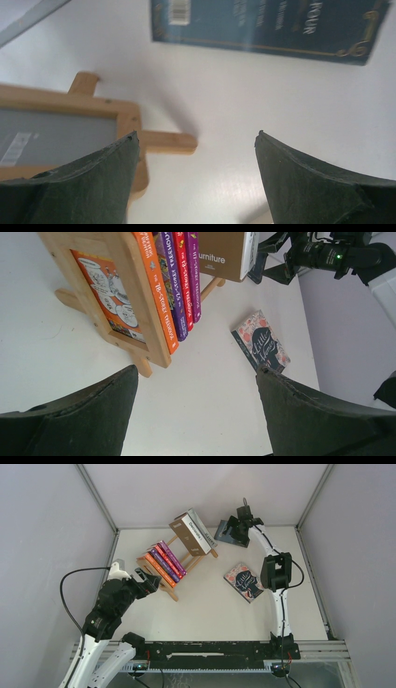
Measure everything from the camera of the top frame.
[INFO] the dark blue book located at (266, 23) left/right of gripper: right
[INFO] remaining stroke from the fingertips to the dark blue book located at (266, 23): 3.6 in
